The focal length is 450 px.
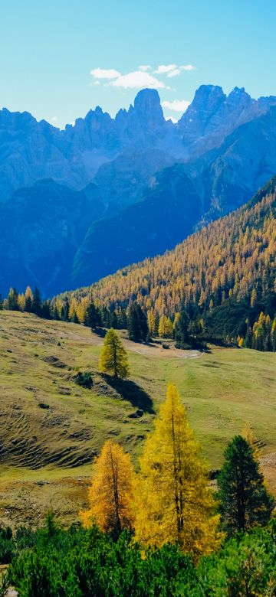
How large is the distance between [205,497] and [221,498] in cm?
1120

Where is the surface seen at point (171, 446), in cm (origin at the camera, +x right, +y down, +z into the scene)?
(225, 1002, 3042)

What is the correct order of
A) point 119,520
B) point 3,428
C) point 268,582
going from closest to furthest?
point 268,582
point 119,520
point 3,428

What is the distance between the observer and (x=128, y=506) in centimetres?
4462

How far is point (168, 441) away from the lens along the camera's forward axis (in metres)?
30.5

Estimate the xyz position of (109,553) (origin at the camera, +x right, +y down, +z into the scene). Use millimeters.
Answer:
(-1587, 14113, 24859)

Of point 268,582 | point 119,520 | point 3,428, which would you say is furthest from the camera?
point 3,428

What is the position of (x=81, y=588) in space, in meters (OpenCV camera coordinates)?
(-2.74, 14.15, 21.91)

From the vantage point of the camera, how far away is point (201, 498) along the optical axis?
30438 millimetres

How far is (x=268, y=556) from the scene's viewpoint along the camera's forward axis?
63.2 ft

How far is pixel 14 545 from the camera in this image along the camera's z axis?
36.8 metres

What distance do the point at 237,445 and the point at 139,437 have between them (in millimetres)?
36748

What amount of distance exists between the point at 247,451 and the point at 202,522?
461 inches

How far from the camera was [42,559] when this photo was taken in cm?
2373

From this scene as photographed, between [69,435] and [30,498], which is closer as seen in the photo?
[30,498]

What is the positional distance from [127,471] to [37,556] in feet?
70.7

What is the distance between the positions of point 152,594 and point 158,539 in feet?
28.9

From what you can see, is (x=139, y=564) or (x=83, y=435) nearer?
(x=139, y=564)

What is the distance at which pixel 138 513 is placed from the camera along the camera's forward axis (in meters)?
32.1

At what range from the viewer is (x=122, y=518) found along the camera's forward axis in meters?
44.5

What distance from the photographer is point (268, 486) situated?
58.8 m

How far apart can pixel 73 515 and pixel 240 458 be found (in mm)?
22227

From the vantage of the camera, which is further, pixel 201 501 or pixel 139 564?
pixel 201 501
